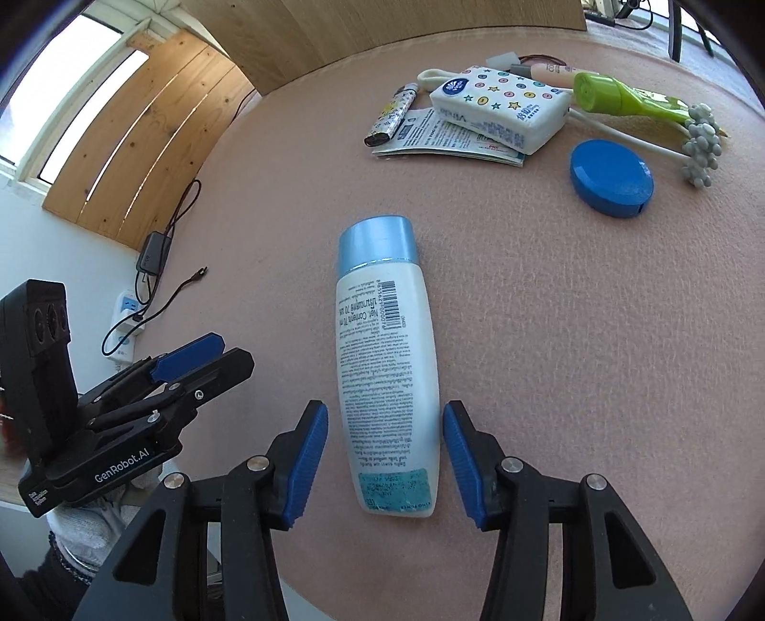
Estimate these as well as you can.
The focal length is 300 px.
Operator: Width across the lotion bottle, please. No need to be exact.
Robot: 2 inches
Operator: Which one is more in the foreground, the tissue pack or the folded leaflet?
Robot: the tissue pack
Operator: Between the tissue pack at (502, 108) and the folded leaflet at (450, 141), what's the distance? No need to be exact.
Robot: 2 inches
